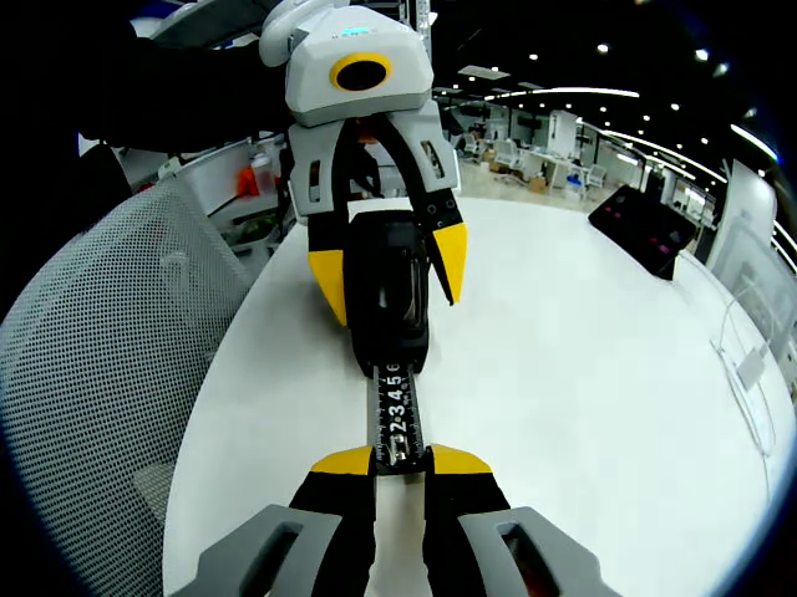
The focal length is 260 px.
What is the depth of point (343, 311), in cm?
16.3
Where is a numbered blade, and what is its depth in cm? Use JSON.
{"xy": [400, 440], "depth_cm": 11.7}
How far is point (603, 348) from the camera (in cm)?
17.7
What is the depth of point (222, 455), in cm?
11.6
